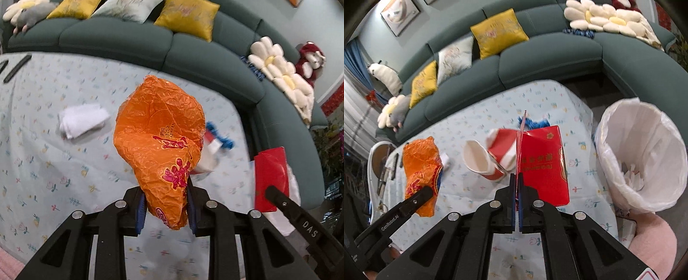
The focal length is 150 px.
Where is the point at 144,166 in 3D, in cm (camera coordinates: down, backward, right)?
(1.7, -9.4, -1.8)

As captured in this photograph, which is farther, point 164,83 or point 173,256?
point 173,256

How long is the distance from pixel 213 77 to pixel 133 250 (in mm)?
851

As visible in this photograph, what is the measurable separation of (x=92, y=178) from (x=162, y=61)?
0.71 metres

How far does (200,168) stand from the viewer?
0.685 feet

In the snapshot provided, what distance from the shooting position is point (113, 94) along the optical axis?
324 mm

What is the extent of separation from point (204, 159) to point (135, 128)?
5.14 inches

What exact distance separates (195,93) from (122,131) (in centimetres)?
35.9

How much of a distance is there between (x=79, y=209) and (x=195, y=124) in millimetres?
215

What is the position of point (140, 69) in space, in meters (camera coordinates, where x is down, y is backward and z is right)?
(-0.214, -0.406, -0.094)

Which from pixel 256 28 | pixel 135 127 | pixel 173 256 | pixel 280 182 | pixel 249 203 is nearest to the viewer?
pixel 135 127

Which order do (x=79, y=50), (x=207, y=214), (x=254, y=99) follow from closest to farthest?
(x=207, y=214) < (x=79, y=50) < (x=254, y=99)

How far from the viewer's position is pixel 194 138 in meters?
0.14

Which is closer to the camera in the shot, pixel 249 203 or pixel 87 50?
pixel 249 203

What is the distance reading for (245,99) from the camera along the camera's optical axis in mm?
870

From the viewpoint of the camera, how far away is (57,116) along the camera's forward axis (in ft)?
0.79

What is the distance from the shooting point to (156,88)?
0.12 meters

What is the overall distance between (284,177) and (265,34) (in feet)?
5.14

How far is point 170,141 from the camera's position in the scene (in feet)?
0.39

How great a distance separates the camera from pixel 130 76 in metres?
0.38

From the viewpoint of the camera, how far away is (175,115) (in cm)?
12.7

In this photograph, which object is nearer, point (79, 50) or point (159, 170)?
point (159, 170)

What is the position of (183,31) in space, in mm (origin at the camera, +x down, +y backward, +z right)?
(-788, -855, 90)
